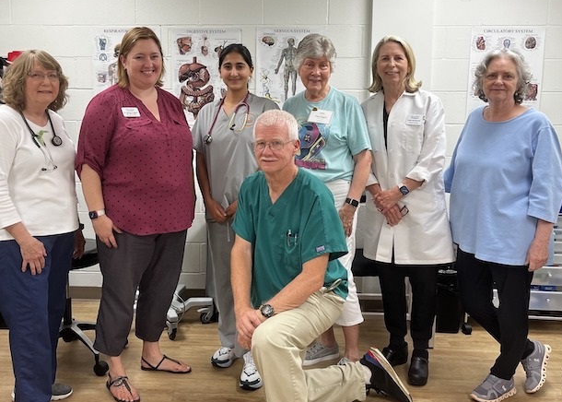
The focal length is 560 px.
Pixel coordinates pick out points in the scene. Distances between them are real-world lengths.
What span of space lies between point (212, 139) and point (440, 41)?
1.84 metres

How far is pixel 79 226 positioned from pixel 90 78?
162cm

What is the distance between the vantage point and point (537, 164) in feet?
7.60

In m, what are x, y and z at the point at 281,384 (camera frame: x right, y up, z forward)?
(0.00, -0.61, 1.86)

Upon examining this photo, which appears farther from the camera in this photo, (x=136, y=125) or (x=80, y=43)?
(x=80, y=43)

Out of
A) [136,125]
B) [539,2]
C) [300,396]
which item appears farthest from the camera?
[539,2]

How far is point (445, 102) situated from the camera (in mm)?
3683

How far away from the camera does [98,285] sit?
3897mm

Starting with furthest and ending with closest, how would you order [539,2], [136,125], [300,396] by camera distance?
[539,2] > [136,125] > [300,396]

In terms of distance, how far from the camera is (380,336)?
3.32m

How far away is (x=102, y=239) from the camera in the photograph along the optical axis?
7.76ft

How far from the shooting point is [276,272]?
210cm

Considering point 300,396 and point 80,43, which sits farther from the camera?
point 80,43

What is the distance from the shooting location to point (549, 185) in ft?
7.54

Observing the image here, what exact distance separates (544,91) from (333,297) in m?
2.40

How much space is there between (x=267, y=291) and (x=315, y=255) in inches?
11.0

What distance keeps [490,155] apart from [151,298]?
165cm

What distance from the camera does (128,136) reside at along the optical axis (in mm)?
2303

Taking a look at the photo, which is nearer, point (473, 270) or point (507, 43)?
point (473, 270)

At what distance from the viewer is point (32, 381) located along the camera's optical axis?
218cm

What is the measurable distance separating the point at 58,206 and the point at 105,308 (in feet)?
1.80

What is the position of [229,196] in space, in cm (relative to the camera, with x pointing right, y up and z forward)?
(-24, 2, 263)

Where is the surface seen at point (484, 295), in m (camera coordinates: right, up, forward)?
(0.92, -0.43, 2.56)
